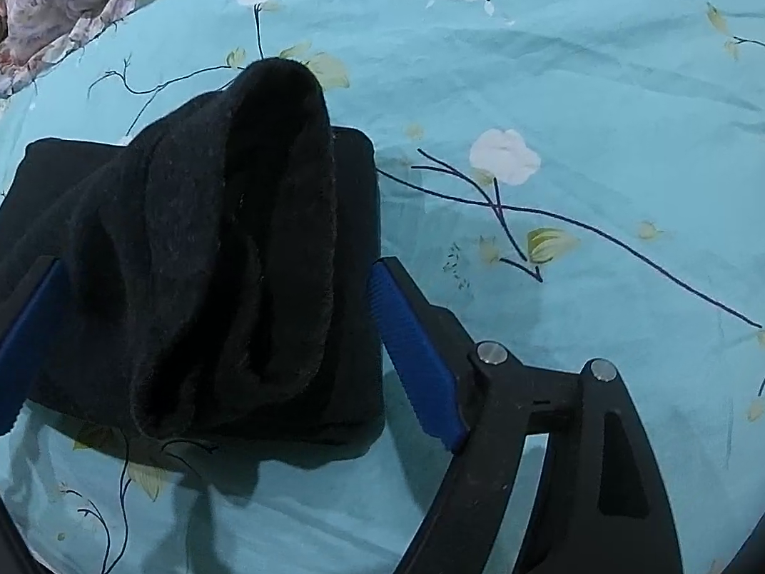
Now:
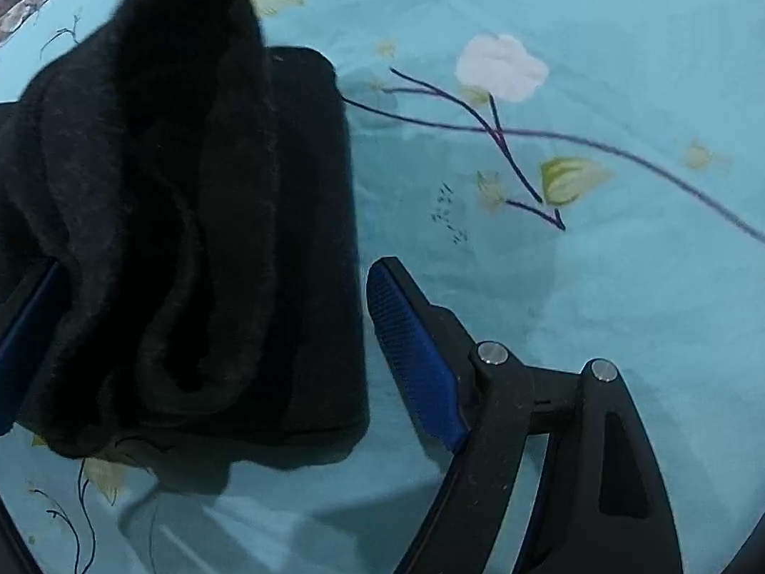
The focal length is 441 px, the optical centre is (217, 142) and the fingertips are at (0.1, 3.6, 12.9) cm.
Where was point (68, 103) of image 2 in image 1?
[179, 156]
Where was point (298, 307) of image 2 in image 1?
[338, 327]
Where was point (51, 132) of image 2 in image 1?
[158, 176]
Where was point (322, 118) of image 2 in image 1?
[359, 184]
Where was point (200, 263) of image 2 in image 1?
[262, 289]
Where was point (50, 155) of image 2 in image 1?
[153, 193]
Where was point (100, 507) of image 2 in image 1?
[140, 505]
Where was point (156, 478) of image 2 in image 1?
[195, 477]
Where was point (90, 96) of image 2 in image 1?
[203, 155]
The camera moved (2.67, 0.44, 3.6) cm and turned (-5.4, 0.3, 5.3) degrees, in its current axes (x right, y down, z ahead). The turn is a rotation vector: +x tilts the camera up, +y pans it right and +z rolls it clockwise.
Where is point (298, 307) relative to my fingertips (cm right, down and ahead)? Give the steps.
Match in image 1: (338, 327)
Lens distortion: too large to triangulate
Depth by eye ≈ 11.3 cm
Right of the camera ≈ 2.2 cm
Down from the camera ≈ 4.5 cm
From the fingertips = (right, down, depth) - fingertips = (2.2, 4.5, 11.3) - (0.1, 3.6, 12.9) = (2.1, 0.9, -1.6) cm
Would closing now pinch that exact spot? maybe
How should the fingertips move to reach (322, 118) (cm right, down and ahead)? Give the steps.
Match in image 1: (359, 184)
Lens distortion: too large to triangulate
Depth by eye ≈ 14.1 cm
Right of the camera = (x - centre x) * depth / focal length = (322 - 217) * 14.1 / 441 = 3.4 cm
Down from the camera = (y - centre y) * depth / focal length = (118 - 142) * 14.1 / 441 = -0.8 cm
From the fingertips = (right, down, depth) - fingertips = (3.4, -0.8, 14.1) - (0.1, 3.6, 12.9) = (3.3, -4.4, 1.2) cm
Would closing now pinch that exact spot? no
